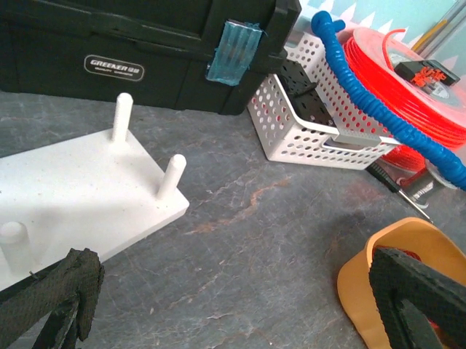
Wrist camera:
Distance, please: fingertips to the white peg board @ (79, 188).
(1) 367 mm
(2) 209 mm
2

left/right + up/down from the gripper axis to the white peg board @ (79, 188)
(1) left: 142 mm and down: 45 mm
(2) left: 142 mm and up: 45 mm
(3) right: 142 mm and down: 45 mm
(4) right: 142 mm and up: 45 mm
1

